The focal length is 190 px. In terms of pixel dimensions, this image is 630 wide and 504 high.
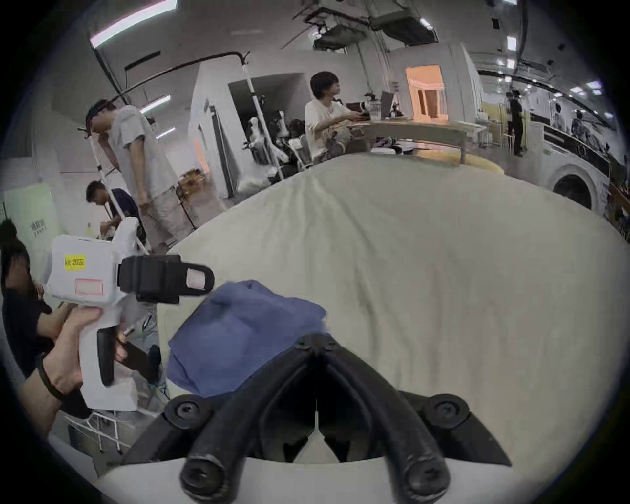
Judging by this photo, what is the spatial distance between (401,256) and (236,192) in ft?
11.894

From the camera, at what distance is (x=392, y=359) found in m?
0.158

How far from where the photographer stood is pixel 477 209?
309mm

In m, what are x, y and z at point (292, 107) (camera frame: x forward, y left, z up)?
(4.009, 0.599, 3.888)

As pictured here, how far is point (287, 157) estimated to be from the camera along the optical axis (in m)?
2.415

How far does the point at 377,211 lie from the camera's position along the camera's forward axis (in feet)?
1.264

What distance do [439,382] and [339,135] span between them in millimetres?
1471

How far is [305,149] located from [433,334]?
195.1 cm

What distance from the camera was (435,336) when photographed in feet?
0.525

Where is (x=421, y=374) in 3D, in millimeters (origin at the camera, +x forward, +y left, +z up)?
(136, -103, -118)

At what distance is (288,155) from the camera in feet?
7.883

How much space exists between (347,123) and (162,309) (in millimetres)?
1362

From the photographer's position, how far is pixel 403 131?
2.693ft

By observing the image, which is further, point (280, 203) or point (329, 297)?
point (280, 203)

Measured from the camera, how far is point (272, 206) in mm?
572

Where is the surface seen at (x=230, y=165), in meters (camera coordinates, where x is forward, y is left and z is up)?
(3.127, 1.637, 1.673)

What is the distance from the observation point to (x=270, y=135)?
2.449 metres

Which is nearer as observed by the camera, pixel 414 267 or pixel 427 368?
pixel 427 368

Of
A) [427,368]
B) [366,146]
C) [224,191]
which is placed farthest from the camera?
[224,191]

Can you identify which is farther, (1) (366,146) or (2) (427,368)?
(1) (366,146)

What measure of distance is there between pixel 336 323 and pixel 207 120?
13.552ft

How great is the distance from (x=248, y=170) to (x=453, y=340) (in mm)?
3845

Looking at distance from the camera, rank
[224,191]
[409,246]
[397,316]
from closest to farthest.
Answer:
[397,316] → [409,246] → [224,191]
